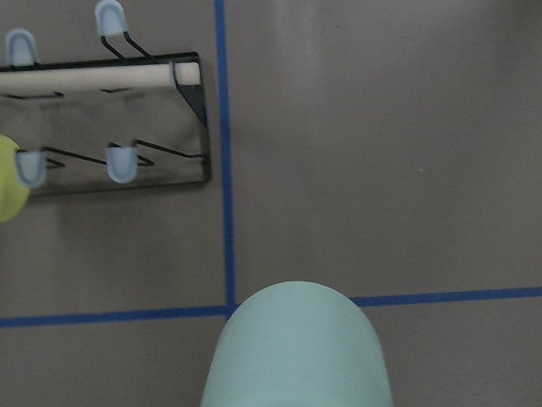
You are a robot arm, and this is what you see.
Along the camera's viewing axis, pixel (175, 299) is 48.6 cm out.
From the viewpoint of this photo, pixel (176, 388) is 48.7 cm away.
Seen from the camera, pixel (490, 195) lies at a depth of 50.1 cm.
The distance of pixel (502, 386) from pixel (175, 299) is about 34.8 cm.
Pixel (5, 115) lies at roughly 47.5 cm from the camera.
